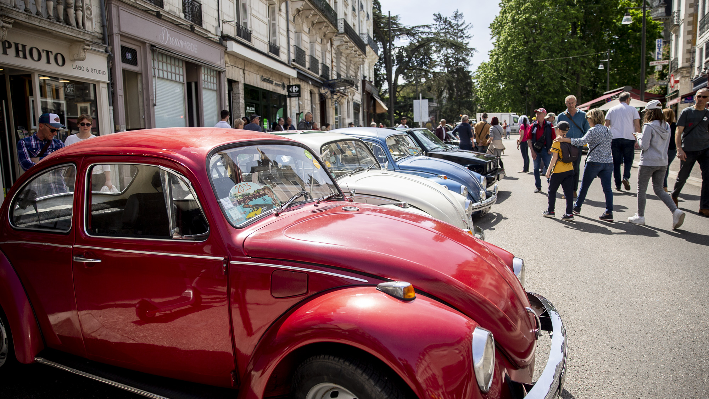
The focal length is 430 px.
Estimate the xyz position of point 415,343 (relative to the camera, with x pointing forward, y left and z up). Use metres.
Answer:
(1.80, -0.25, -0.60)

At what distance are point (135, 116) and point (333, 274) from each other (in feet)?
37.1

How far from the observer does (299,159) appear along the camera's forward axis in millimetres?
3258

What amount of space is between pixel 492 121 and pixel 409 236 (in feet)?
43.0

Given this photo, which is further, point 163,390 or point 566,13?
point 566,13

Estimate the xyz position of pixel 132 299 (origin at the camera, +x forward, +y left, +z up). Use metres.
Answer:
(2.46, 1.26, -0.57)

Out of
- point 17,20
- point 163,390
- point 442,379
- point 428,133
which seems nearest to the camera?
point 442,379

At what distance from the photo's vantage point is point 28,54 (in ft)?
26.3

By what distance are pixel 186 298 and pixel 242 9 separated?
1644 cm

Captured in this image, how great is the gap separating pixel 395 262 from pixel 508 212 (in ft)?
22.5

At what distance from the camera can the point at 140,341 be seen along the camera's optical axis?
2.49m

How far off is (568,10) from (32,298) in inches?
1663

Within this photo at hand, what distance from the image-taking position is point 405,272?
212cm

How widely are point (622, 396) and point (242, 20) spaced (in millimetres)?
17072

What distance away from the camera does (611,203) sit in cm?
729

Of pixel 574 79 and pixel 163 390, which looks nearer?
pixel 163 390

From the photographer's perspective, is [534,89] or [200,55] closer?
[200,55]

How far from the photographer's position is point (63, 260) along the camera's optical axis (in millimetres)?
2682

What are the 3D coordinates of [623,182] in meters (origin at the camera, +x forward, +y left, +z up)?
(9.90, -6.14, 0.38)

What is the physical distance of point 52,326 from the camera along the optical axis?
2801 mm

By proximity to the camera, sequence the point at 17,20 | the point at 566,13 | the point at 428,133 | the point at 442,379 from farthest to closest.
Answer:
1. the point at 566,13
2. the point at 428,133
3. the point at 17,20
4. the point at 442,379

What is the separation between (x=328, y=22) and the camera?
2503 cm

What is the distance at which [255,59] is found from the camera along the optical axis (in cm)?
1639
